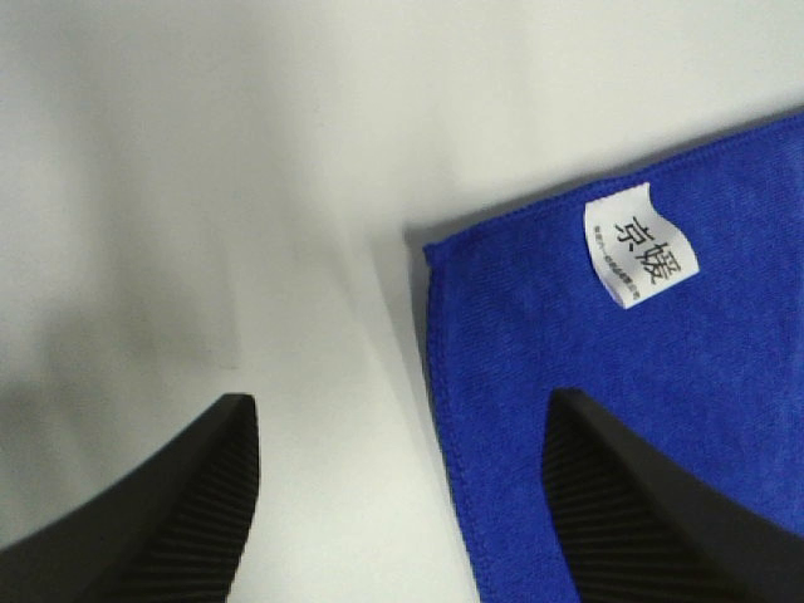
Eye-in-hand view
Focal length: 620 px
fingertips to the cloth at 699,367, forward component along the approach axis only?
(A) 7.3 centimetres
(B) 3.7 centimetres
A
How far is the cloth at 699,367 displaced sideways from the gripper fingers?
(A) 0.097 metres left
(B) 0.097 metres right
B
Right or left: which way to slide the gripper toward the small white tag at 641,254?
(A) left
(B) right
B
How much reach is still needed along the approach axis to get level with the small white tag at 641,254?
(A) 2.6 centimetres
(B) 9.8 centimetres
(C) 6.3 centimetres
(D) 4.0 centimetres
C
